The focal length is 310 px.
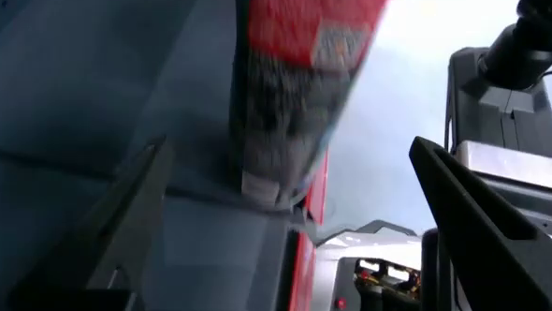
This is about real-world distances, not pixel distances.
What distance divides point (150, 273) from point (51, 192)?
9.4 centimetres

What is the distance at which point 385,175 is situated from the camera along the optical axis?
4.425 ft

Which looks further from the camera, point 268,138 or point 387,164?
point 387,164

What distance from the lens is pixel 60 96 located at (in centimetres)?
25.4

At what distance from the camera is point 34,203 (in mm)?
211

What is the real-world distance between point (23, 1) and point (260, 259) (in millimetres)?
337

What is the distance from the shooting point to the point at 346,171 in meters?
1.33

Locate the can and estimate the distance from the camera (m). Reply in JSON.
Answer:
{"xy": [294, 89], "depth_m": 0.127}

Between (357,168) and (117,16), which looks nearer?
(117,16)

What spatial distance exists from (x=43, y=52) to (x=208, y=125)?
16.6cm

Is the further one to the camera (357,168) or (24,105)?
(357,168)

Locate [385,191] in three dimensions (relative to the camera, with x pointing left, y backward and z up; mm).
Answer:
(-462, -1312, -154)

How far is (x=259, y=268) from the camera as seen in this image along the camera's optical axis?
0.21 meters

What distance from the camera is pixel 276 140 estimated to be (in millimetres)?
157

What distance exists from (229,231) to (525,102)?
0.52 metres

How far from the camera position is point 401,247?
3.187 ft

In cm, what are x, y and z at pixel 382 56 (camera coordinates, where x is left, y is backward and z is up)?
(-57.8, -171.1, 53.7)

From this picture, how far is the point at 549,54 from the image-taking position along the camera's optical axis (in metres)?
0.45
